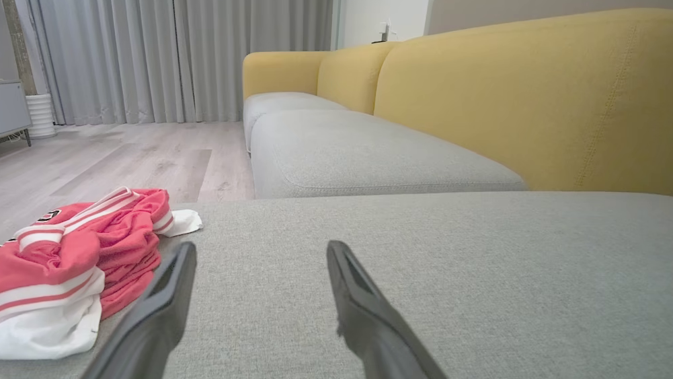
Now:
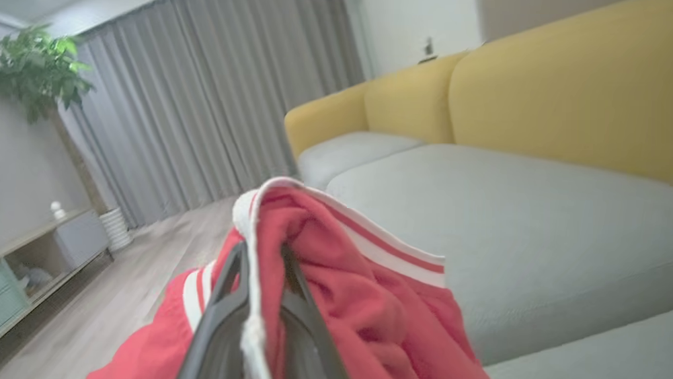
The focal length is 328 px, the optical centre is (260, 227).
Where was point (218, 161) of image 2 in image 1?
[169, 83]
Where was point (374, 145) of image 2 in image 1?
[311, 101]
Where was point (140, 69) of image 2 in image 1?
out of view
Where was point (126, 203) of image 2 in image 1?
[58, 94]
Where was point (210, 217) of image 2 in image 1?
[146, 133]
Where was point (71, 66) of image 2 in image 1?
out of view
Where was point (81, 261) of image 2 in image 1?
out of view
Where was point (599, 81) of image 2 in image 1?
[467, 75]
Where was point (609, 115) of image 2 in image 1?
[465, 103]
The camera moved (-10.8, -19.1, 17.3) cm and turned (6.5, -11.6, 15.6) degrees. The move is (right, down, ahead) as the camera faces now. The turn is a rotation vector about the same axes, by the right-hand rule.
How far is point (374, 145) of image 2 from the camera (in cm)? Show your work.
In image 1: (311, 101)
Lens distortion: small
With the camera's turn undone = (311, 101) rotated by (-6.5, 11.6, -15.6) degrees = (346, 120)
Disparity in x = 346 - 374 = -28 px
Pixels from centre = 346 - 260 = 86 px
Depth = (focal length * move right - pixels from centre * move ahead) / disparity = (328 * (-10.8) - 86 * 17.3) / (-28) = (-3542.4 - 1487.8) / (-28) = -5030.2 / (-28) = 179.7 cm
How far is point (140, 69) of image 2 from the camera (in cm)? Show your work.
In image 1: out of view, so can't triangulate
Estimated depth ~ 341.4 cm
